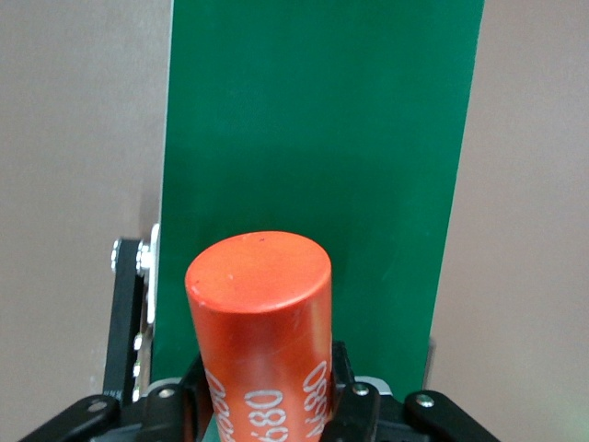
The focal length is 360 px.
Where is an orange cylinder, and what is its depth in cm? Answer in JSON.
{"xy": [259, 287], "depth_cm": 10.2}
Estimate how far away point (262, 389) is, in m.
0.106
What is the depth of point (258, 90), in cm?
16.2
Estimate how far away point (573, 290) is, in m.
0.313
